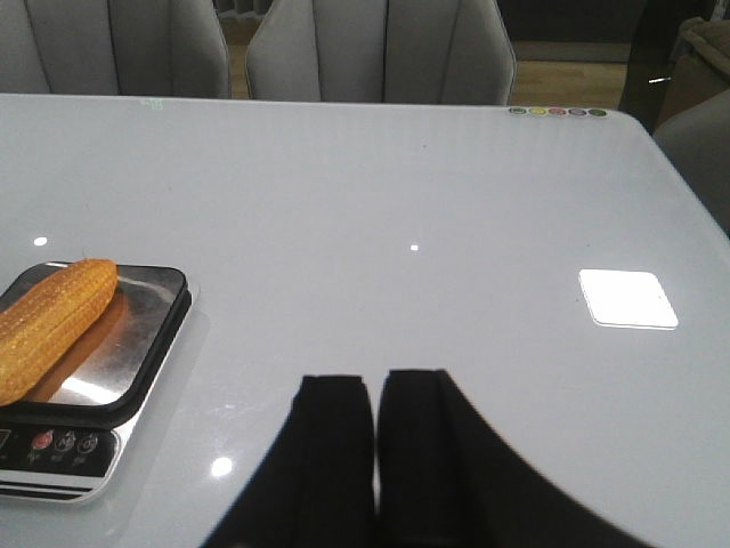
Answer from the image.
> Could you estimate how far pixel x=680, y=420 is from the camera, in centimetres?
39 centimetres
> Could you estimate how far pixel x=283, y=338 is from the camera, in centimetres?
45 centimetres
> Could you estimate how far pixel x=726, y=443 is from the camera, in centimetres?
38 centimetres
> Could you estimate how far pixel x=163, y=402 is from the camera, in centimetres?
40 centimetres
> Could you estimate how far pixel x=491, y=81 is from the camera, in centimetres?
97 centimetres
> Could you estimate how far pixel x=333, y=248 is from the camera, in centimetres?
55 centimetres
